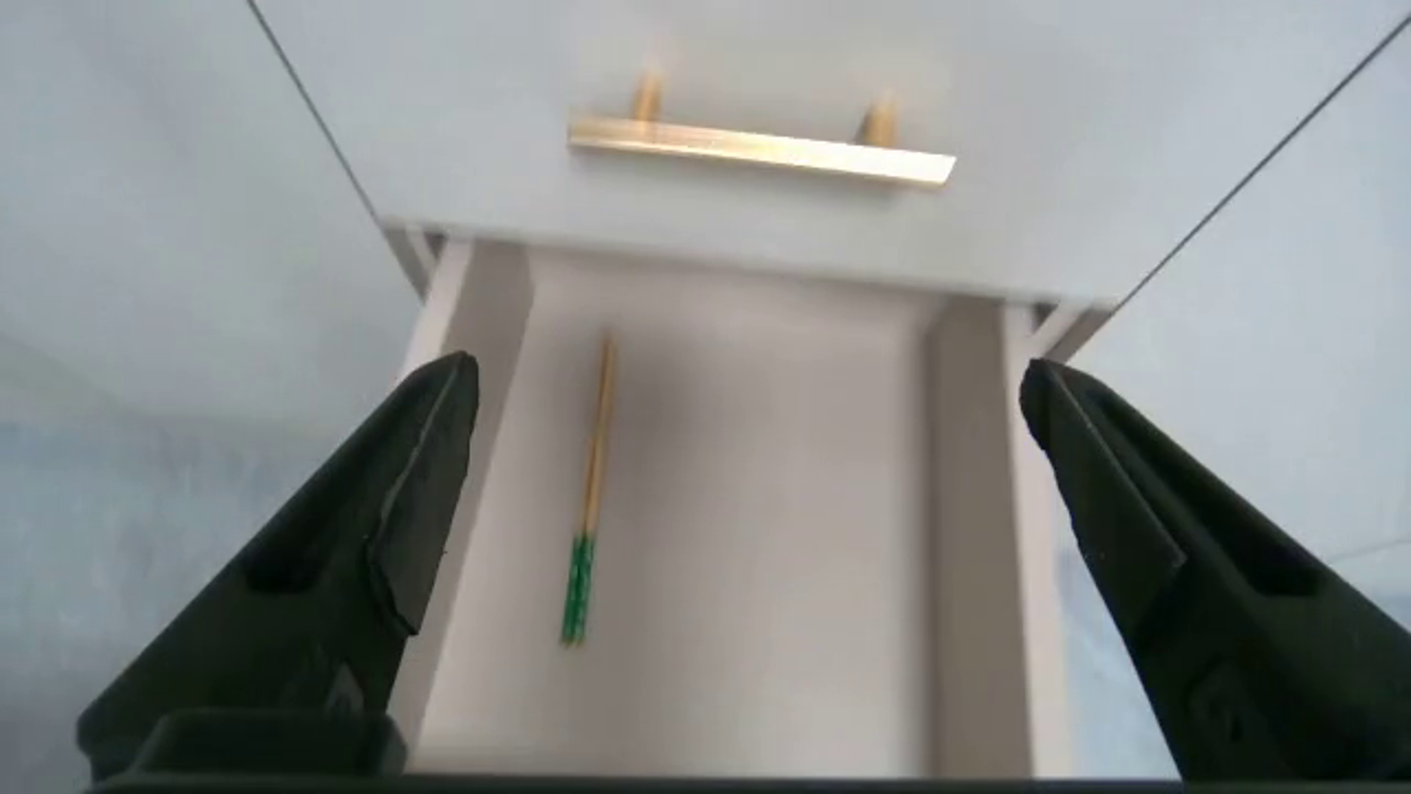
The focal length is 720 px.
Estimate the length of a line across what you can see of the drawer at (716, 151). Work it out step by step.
True span ≈ 39.4 cm
Edges: (342, 151), (1268, 151)
Span in the image = 1268 - 342 = 926 px
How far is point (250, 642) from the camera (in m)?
0.070
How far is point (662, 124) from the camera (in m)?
0.299
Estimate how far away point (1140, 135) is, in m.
0.283
